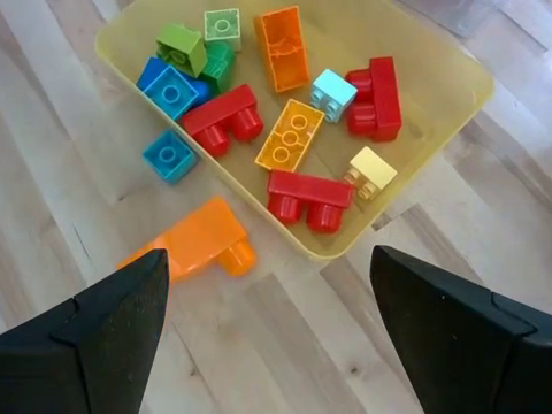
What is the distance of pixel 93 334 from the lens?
2.37 inches

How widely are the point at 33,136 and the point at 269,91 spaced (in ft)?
0.732

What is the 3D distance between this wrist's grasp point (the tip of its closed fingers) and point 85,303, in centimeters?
5.5

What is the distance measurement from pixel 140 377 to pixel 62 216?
278mm

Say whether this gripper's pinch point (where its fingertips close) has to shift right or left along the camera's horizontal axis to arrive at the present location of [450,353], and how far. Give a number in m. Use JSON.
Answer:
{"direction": "right", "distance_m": 0.034}

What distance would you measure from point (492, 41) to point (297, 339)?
1.057 ft

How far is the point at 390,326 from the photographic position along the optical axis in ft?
0.328

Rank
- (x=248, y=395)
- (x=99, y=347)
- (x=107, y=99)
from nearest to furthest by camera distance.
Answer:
1. (x=99, y=347)
2. (x=248, y=395)
3. (x=107, y=99)

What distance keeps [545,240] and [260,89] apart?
0.265 m

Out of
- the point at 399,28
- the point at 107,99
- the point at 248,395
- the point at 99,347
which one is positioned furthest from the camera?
the point at 107,99

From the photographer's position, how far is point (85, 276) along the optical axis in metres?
0.299

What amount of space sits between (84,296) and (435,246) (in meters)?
0.289

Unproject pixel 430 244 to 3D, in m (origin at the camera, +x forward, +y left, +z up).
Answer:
(0.311, -0.122, -0.030)

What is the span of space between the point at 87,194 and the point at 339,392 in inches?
10.24

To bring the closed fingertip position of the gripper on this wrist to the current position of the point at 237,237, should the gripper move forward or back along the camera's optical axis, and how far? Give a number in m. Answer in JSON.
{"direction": "forward", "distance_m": 0.169}

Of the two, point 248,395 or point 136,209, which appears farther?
point 136,209

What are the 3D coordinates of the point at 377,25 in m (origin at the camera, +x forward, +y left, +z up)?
(0.328, -0.086, 0.155)

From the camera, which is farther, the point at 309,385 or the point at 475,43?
the point at 475,43

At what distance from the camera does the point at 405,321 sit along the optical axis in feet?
0.305

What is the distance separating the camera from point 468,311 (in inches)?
2.86

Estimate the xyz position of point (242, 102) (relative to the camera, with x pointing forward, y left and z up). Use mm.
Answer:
(302, 28, 84)

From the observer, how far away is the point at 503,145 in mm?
335

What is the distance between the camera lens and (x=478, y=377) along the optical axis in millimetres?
71

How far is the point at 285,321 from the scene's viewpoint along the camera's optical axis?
29.3cm

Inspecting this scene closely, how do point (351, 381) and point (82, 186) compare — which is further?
point (82, 186)

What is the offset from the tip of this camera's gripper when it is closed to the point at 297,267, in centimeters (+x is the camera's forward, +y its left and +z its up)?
(19.4, -1.5, -3.0)

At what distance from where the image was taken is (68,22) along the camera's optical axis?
1.199 feet
